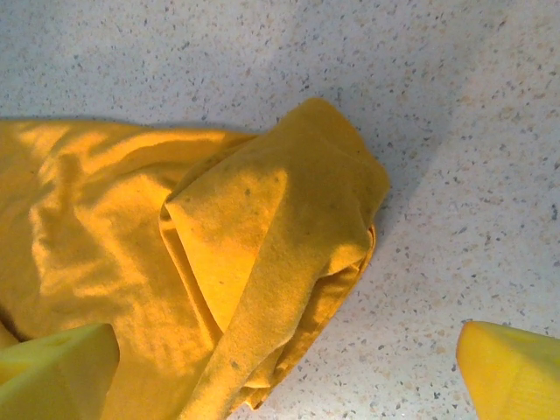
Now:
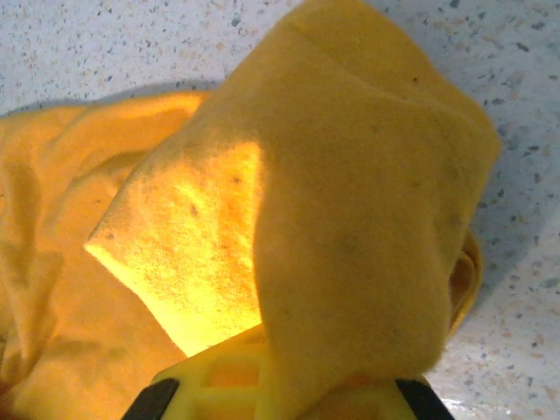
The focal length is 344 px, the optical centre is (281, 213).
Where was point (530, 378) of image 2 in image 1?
[358, 291]
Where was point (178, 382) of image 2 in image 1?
on the gripper
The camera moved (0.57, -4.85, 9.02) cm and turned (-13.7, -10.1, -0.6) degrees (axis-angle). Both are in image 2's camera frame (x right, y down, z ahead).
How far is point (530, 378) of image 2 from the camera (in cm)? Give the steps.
Same point in image 1: (358, 291)
Lens distortion: small
Without the rotation = (358, 291) rotated by (13.7, 10.1, 0.6) degrees = (422, 210)
Parallax in y = 210 − 378 = -168 px
Pixels from centre = 210 − 213 = -3 px
Depth = (focal length × move down − pixels from centre × move ahead) / parallax = (344 × (-4.85) − (-3) × 9.02) / (-168) = (-1668.4 − (-27.06)) / (-168) = -1641.34 / (-168) = 9.8 cm
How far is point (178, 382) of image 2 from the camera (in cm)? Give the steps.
Same point in image 1: it moves with the camera, so can't triangulate
Depth by eye ≈ 6.2 cm
